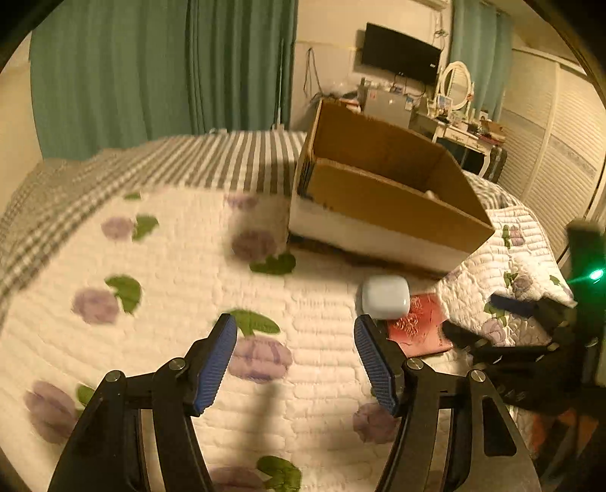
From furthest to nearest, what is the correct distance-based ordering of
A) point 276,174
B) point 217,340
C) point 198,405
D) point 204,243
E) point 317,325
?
point 276,174, point 204,243, point 317,325, point 217,340, point 198,405

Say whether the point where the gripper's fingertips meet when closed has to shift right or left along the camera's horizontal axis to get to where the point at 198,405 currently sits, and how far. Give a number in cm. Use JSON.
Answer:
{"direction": "left", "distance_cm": 3.1}

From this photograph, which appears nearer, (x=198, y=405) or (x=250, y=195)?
(x=198, y=405)

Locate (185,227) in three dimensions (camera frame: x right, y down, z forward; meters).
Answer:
(-0.121, -0.035, 0.240)

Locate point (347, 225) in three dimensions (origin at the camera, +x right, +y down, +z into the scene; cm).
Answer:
(4.9, -3.0, 20.8)

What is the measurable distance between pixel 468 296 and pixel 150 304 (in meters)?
0.357

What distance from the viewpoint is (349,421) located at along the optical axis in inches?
6.01

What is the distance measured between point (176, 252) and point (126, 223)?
8.4 centimetres

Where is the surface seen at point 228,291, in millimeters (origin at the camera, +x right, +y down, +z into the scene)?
(-60, 30, 207)

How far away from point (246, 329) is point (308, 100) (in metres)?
2.062

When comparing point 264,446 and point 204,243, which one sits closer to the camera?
point 264,446

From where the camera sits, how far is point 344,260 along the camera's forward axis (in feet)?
0.838

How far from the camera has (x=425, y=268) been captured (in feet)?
0.810

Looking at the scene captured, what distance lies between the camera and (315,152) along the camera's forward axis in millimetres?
335

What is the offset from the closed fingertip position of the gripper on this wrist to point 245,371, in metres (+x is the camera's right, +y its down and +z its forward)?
(-0.037, 0.052, 0.031)

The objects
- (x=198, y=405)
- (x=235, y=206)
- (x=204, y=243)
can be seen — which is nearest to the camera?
(x=198, y=405)

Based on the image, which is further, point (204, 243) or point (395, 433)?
point (204, 243)

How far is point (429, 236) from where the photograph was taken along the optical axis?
0.660ft

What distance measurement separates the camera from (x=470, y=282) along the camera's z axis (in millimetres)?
253

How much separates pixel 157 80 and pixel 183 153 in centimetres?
139.1

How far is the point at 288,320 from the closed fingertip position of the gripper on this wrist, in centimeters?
7.6

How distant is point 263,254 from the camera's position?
244mm

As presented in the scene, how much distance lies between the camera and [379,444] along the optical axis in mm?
137

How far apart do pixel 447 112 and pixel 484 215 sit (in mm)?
2030

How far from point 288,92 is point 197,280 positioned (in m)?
2.041

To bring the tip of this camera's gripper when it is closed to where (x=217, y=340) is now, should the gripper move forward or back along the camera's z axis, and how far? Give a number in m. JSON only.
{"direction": "back", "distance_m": 0.039}

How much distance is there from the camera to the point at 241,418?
13.5cm
